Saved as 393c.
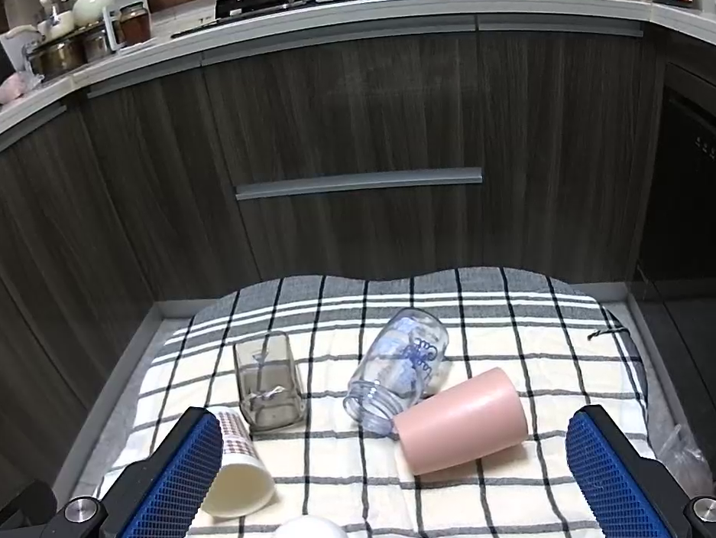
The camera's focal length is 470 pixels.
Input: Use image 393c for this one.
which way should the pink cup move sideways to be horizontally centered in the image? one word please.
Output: left
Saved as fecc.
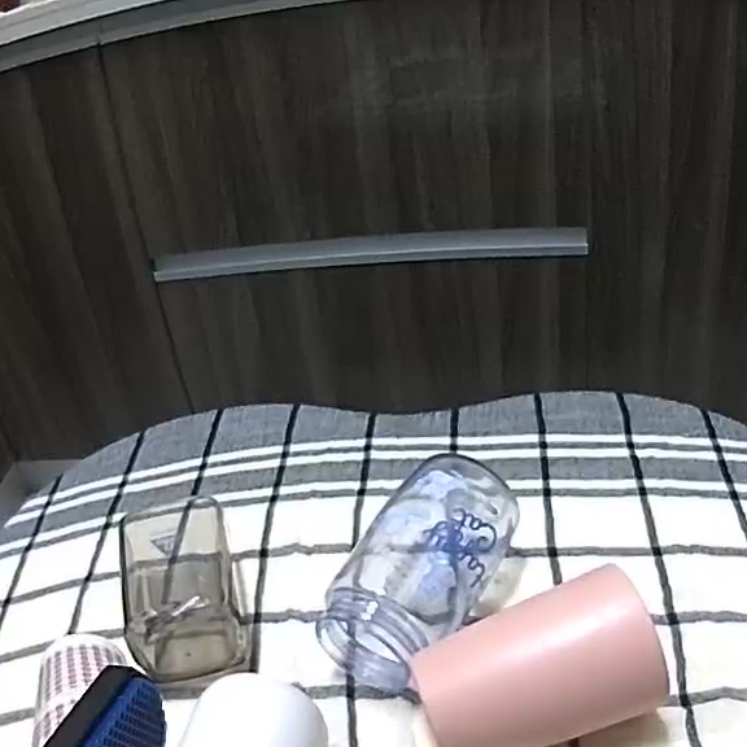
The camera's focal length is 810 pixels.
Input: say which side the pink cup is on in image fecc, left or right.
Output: right
